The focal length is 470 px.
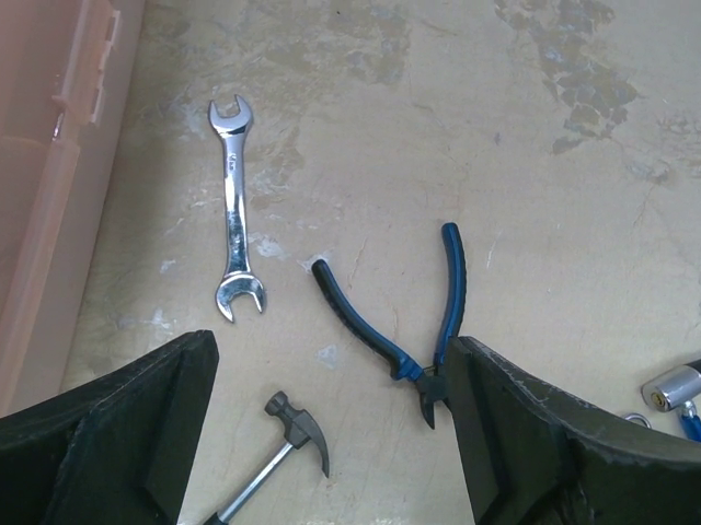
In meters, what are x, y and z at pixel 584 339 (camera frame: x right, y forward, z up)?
(0.193, 0.384, -0.064)

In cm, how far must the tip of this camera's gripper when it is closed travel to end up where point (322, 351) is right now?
20.2

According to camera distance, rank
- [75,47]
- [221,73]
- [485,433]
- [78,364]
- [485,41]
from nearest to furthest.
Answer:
[485,433] < [75,47] < [78,364] < [221,73] < [485,41]

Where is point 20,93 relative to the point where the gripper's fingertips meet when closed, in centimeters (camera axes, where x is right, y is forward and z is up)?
(-15.1, 7.6, 10.6)

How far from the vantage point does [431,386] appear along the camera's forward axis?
337 mm

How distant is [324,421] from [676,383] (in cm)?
27.9

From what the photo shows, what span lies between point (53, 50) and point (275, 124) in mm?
168

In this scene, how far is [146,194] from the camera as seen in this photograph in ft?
1.128

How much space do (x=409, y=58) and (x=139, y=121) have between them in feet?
0.741

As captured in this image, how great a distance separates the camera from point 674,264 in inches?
16.24

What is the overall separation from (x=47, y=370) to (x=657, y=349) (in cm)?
45.3

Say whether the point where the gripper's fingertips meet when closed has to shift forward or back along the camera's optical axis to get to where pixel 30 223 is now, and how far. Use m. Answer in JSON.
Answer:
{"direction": "forward", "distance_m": 0.070}

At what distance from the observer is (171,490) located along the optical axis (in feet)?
0.373

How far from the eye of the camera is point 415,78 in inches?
15.83

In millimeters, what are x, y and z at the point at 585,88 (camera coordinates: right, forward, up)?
(217, 431, 161)

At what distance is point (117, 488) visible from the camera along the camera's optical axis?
0.087m

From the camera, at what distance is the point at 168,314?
331 millimetres

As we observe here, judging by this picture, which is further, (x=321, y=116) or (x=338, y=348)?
(x=321, y=116)

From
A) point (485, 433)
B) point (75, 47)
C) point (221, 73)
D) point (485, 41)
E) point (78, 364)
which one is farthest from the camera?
point (485, 41)

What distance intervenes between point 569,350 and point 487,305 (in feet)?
0.256

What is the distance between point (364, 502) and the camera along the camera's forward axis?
0.331m

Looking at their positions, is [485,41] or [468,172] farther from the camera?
[485,41]

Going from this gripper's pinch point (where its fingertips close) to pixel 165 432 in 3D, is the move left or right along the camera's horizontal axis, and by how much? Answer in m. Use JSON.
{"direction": "left", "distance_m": 0.036}

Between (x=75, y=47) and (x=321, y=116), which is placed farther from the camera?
(x=321, y=116)

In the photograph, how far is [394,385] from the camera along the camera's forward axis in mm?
350

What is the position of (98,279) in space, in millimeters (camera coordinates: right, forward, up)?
(-176, 327, -12)

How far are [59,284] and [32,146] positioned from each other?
0.077 meters
